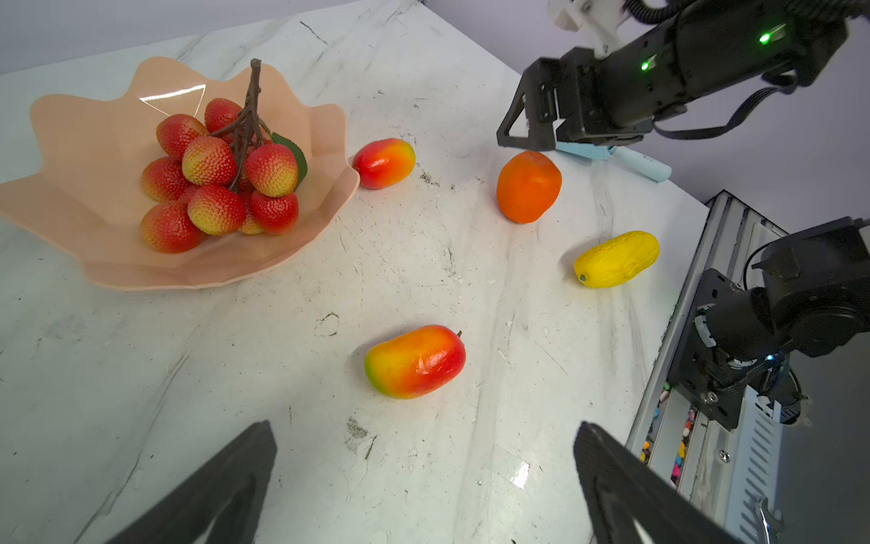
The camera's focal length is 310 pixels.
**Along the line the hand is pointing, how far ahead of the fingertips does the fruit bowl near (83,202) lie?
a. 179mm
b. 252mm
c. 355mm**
a.

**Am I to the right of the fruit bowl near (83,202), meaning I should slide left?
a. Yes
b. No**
a.

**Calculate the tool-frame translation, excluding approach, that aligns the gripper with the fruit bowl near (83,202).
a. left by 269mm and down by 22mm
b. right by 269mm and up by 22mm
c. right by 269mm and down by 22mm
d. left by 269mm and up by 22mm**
d.

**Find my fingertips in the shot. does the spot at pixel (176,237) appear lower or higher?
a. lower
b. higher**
b.

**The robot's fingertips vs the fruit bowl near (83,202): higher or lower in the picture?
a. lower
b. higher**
a.

